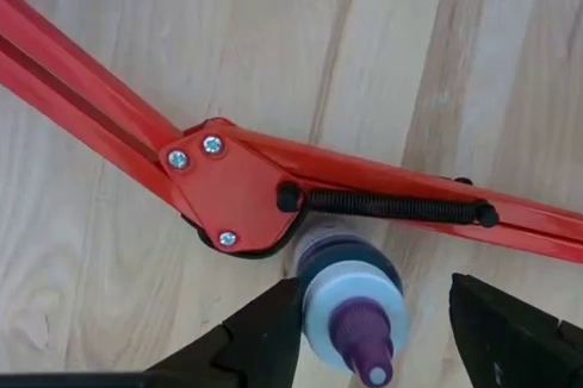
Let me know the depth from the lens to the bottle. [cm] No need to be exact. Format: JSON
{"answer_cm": 10}
